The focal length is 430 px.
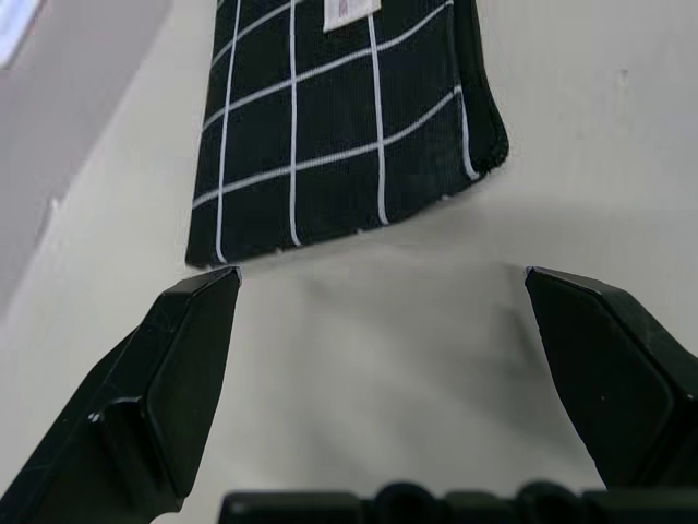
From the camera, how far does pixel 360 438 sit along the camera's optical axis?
5.02 inches

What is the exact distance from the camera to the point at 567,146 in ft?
0.41

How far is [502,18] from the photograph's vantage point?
14.7cm

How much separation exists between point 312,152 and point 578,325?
0.352 ft

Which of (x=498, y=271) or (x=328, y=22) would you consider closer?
(x=498, y=271)

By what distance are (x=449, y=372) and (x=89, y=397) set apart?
8.9 centimetres

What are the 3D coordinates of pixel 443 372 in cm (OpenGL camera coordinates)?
(2.6, -3.1, -12.1)

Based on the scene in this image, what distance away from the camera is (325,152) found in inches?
6.03

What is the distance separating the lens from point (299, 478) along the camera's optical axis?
0.13 meters

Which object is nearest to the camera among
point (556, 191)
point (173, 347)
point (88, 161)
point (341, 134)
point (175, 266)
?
point (173, 347)

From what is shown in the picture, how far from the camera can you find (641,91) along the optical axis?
0.12 meters

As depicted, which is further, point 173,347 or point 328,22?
point 328,22

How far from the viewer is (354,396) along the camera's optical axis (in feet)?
0.43

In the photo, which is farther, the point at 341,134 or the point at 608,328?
the point at 341,134

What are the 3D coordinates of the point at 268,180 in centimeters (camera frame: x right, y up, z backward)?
(-3.1, 3.1, -16.6)

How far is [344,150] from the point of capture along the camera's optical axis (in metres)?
0.15

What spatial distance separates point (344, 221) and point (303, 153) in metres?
0.03

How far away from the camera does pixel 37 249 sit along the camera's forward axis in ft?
1.00

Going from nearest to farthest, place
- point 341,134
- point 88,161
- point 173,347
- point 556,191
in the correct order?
point 173,347, point 556,191, point 341,134, point 88,161

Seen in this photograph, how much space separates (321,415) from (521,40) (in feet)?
0.45

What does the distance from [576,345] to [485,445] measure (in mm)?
40

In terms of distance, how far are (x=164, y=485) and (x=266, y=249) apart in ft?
0.33

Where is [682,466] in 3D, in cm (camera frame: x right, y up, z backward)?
(4.8, -3.0, -6.2)
